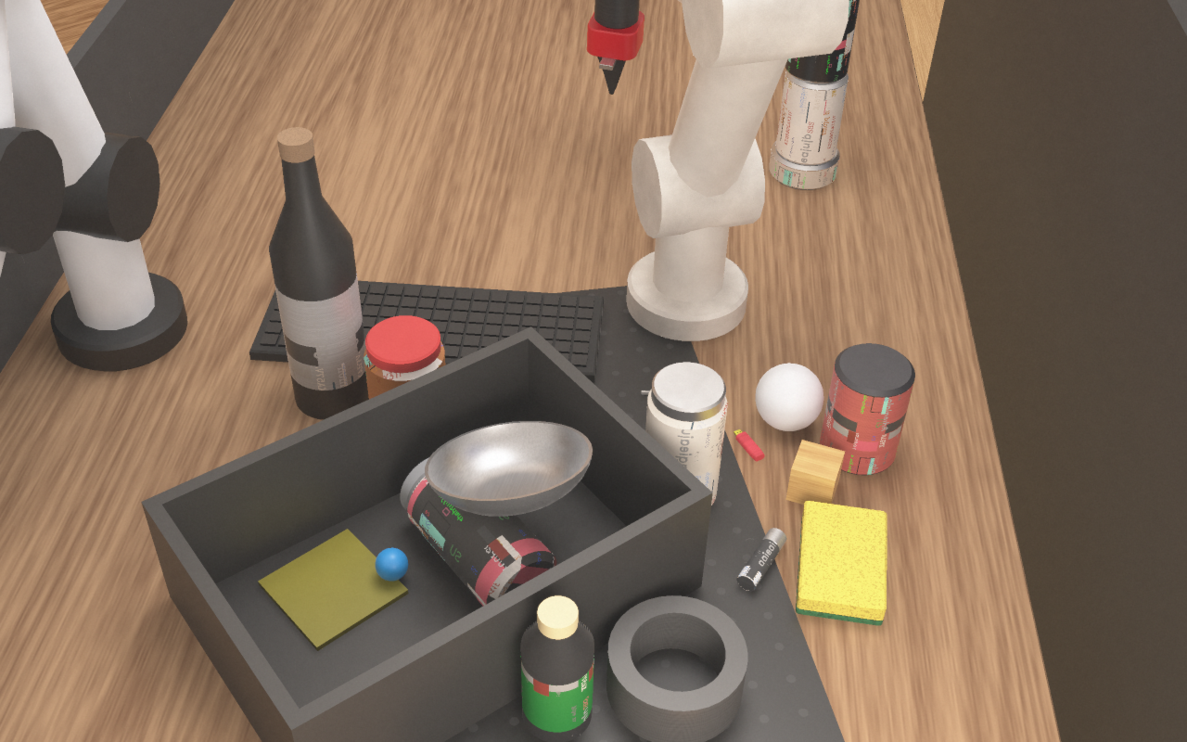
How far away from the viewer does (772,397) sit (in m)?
1.26

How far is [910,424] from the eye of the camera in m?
1.31

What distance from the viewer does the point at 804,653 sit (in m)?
1.10

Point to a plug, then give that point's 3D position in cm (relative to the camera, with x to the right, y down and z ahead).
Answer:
(749,445), at (15.2, 7.2, 127.0)

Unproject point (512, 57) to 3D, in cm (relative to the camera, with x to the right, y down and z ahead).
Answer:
(-11.5, -44.4, 185.5)

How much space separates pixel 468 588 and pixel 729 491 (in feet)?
0.91

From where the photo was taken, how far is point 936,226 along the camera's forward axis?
156.7 centimetres

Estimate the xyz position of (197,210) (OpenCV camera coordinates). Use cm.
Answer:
(-47.1, -19.2, 155.9)

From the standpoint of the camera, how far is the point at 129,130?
161.5 cm

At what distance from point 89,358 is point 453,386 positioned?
0.41 meters

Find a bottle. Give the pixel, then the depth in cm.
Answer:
(316,288), 118.7 cm

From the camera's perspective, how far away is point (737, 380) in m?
1.35

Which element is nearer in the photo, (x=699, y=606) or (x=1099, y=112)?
(x=699, y=606)

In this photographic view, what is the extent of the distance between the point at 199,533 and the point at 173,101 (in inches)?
33.57

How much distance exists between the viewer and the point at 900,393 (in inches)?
46.69

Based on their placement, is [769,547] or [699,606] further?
[769,547]

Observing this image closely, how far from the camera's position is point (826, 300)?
4.775ft

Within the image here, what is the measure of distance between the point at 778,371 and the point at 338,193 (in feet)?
2.05

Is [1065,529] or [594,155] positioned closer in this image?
[1065,529]
